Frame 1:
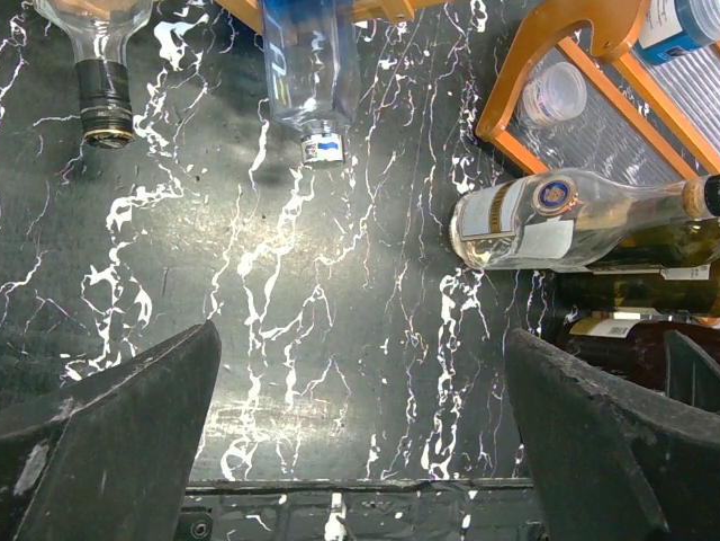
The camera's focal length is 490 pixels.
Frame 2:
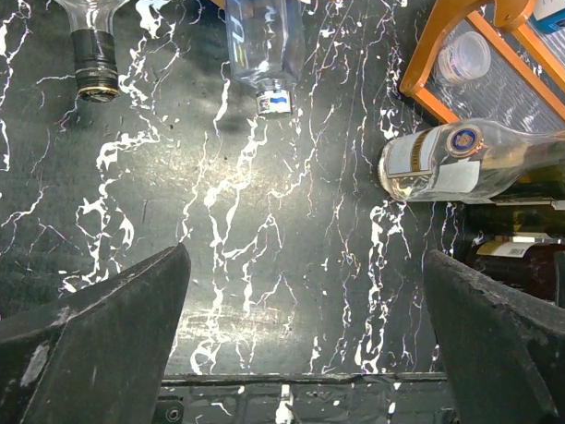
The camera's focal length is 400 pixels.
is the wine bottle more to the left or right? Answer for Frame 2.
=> Right
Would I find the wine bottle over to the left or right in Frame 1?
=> Right
